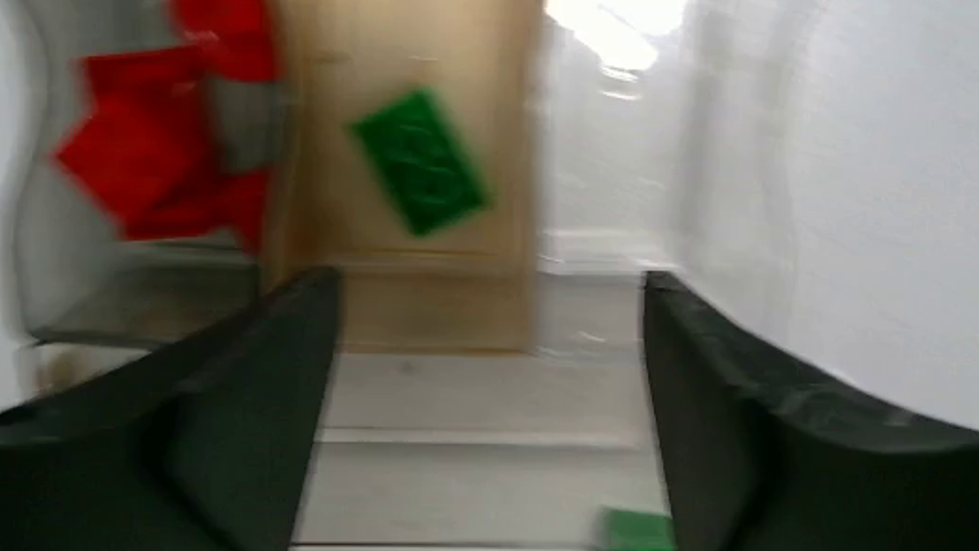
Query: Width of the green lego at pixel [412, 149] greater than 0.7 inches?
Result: Yes.
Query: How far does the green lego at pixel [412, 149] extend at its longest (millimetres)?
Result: Around 46 millimetres.
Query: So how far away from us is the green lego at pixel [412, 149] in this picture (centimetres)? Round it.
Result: Around 26 centimetres.
